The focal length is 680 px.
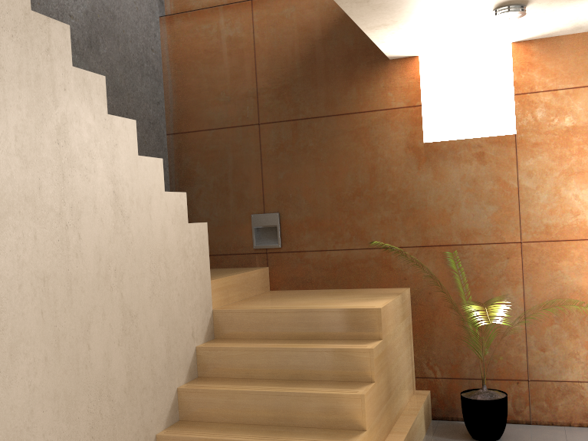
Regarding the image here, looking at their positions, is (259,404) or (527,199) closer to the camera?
(259,404)

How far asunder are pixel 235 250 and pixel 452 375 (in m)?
1.82

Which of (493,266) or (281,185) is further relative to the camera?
(281,185)

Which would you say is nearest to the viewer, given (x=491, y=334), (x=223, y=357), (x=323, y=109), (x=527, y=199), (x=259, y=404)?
(x=259, y=404)

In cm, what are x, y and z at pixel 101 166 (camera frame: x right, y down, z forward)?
(-90, -25, 315)

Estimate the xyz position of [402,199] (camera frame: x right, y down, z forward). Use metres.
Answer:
(0.76, -0.14, 4.79)

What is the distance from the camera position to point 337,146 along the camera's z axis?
4.93 meters

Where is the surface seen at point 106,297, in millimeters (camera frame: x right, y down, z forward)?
(-873, 360, 3125)

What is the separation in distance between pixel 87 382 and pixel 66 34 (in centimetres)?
153

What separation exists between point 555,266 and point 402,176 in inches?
45.8

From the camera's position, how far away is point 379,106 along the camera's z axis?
15.8ft

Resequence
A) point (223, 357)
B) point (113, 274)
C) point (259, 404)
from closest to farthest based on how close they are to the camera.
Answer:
point (113, 274), point (259, 404), point (223, 357)

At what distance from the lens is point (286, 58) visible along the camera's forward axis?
198 inches

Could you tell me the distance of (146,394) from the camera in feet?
11.2

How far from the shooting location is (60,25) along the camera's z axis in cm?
293

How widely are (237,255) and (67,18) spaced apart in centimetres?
206

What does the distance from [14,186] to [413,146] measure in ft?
9.54

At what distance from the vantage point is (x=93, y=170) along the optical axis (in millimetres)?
3087

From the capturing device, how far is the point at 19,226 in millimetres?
2610

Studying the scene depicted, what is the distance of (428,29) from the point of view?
13.4ft

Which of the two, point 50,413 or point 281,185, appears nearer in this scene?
point 50,413

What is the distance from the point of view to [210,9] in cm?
523

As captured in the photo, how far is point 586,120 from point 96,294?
3217 mm
